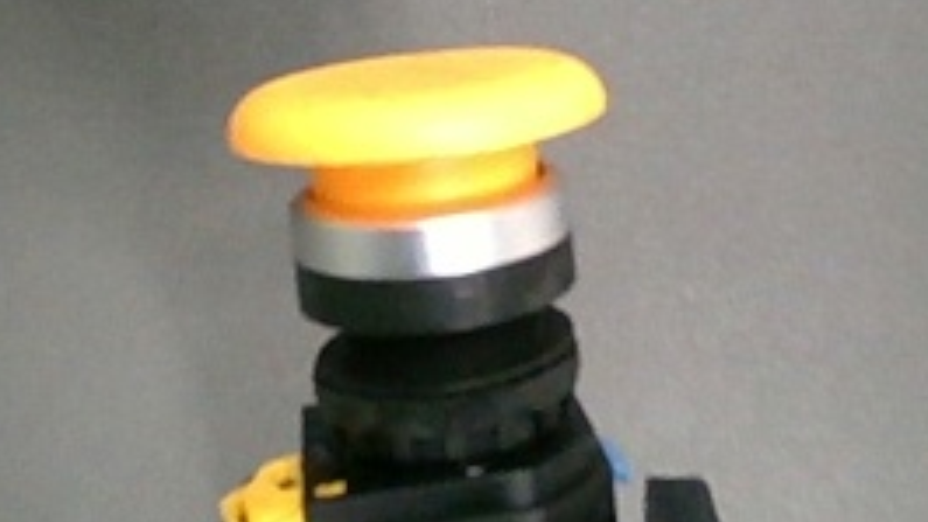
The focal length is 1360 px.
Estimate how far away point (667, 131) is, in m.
0.259
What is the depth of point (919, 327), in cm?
27.1
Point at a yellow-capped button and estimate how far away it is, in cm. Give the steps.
Position in the image: (400, 138)
Opposite edges: (241, 153), (596, 117)
Apparent span = sqrt((596 - 241)^2 + (153 - 117)^2) = 357 px
Physical span: about 3.7 cm
Distance from the camera = focal length * physical span / apparent span = 1360 * 3.7 / 357 = 14.1 cm
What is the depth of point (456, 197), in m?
0.135
